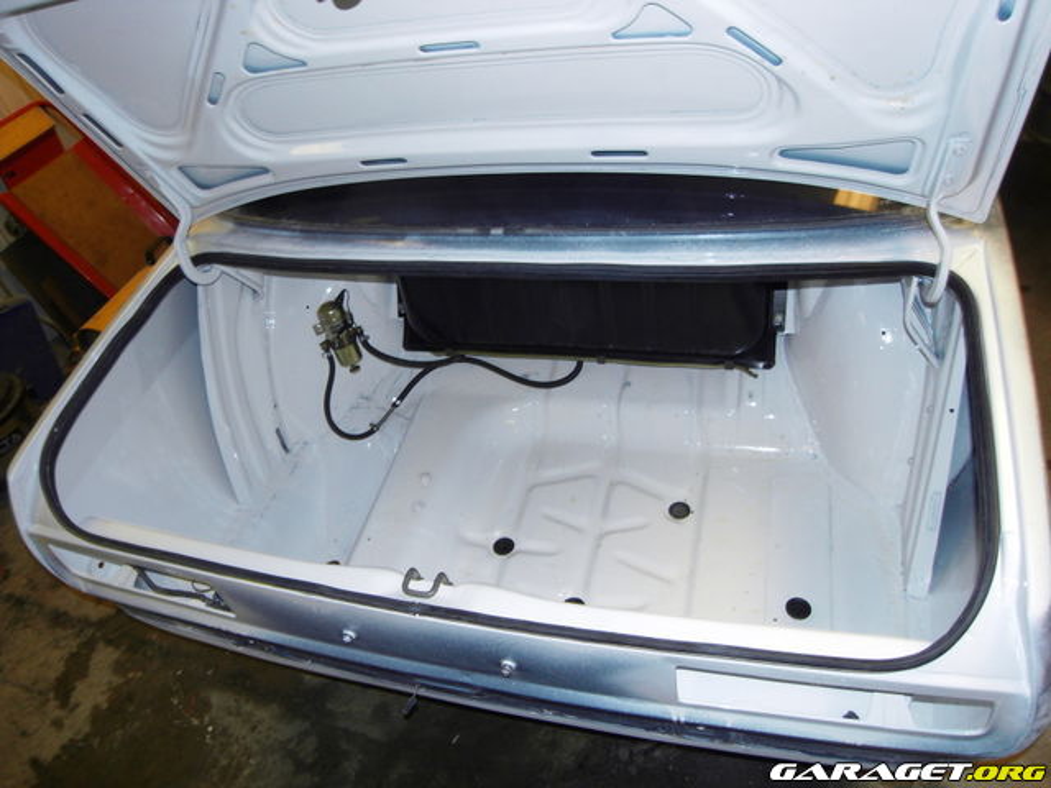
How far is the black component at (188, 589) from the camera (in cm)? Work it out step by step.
Endpoints: (136, 580), (228, 605)
Real span ≈ 14.1 cm
Span in the image = sqrt((228 - 136)^2 + (605 - 580)^2) = 95 px
Focal length ≈ 730 px
Distance = focal length * real span / span in the image = 730 * 14.1 / 95 = 108.3 cm
